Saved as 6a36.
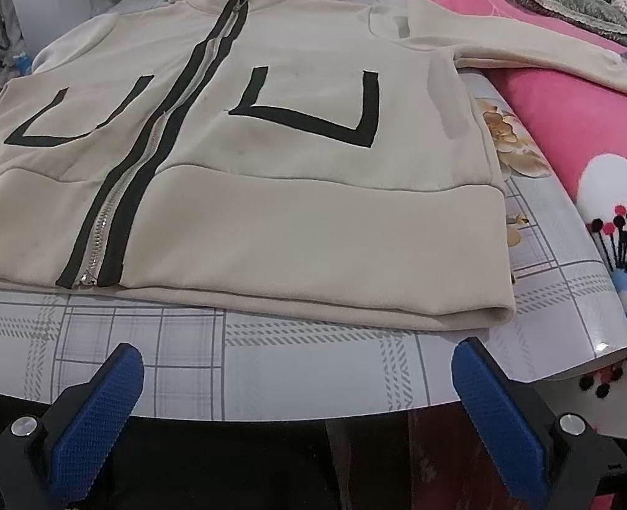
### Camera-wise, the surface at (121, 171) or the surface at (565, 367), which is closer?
The surface at (565, 367).

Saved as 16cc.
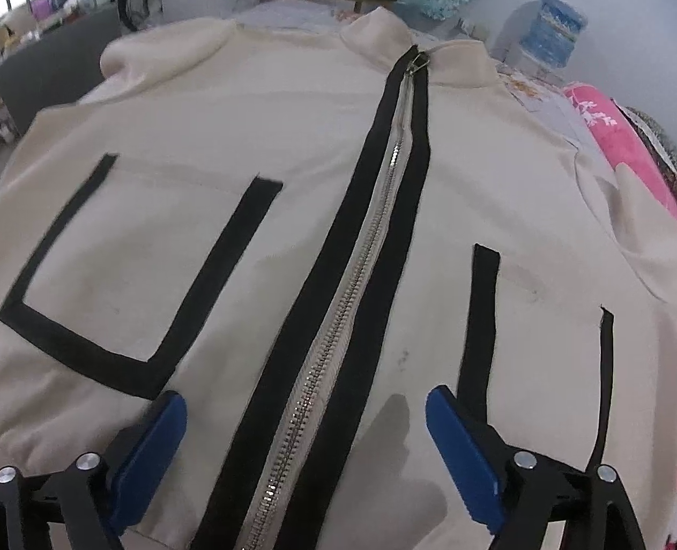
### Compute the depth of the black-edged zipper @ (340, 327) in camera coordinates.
Approx. 14.0 cm.

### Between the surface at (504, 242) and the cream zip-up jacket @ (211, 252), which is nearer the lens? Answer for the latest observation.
The cream zip-up jacket @ (211, 252).

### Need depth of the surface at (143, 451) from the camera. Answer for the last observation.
Approx. 6.7 cm.

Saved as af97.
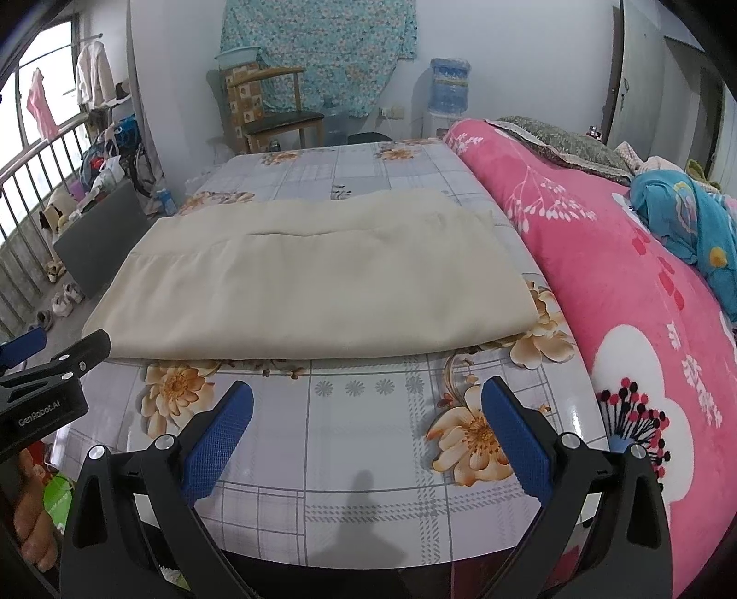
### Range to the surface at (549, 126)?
Approx. 54.1 cm.

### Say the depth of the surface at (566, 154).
Approx. 48.8 cm.

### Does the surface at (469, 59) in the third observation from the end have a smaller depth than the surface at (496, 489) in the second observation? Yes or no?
No.

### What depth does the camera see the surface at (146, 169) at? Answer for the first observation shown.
Approx. 23.8 cm.

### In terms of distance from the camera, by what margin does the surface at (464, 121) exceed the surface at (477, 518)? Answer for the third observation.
Approx. 54.6 cm.

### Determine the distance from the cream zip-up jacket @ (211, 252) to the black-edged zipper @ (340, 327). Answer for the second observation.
Approx. 6.9 cm.

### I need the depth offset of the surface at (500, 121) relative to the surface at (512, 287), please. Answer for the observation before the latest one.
Approx. 10.6 cm.

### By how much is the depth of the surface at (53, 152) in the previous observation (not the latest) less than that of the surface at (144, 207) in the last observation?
126.5 cm.

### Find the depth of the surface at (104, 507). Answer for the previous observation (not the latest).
Approx. 4.6 cm.

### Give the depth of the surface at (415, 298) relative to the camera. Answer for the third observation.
Approx. 24.6 cm.

